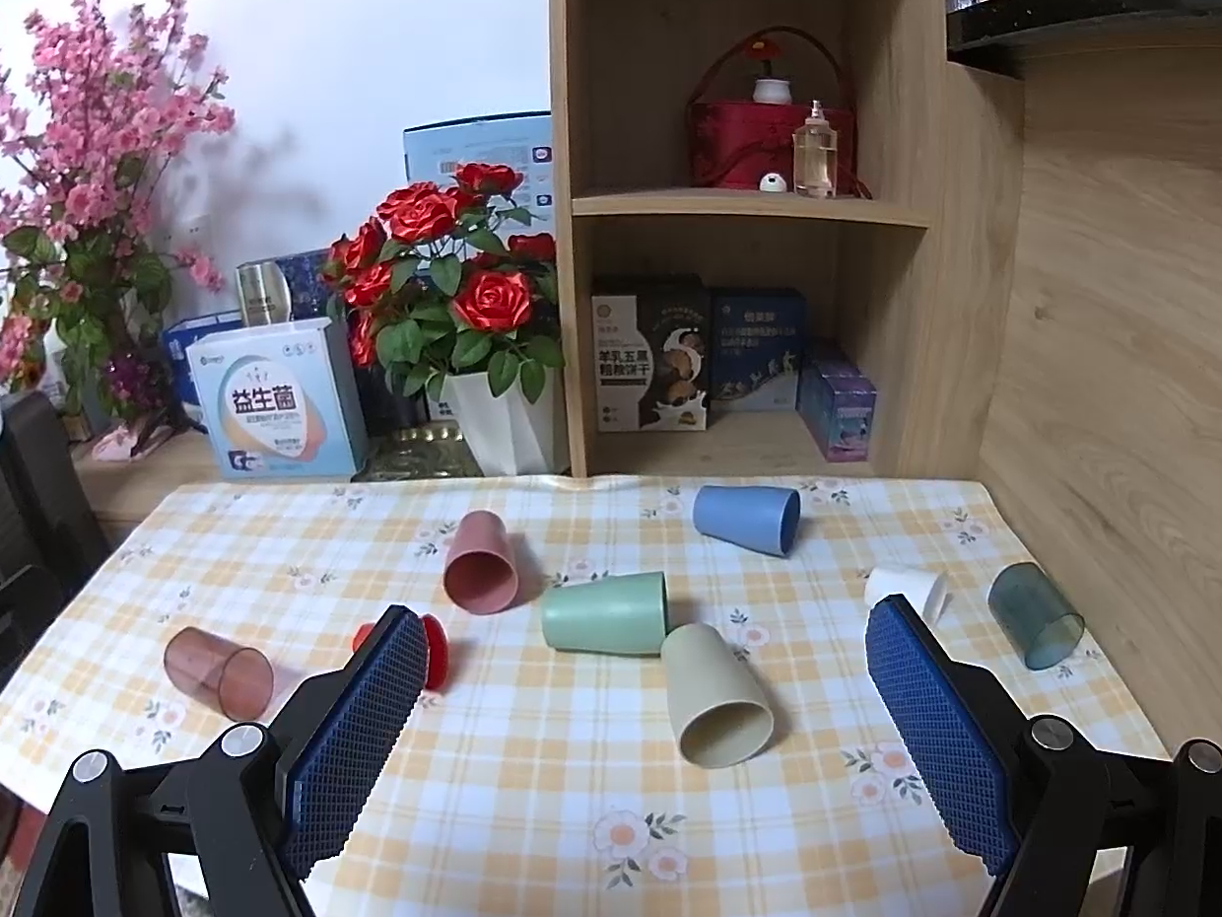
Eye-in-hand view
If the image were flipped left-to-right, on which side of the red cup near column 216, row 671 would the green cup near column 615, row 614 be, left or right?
left

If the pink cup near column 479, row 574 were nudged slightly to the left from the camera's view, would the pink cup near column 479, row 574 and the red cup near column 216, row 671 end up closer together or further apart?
closer together

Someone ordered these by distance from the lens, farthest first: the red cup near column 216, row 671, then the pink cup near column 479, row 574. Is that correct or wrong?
wrong

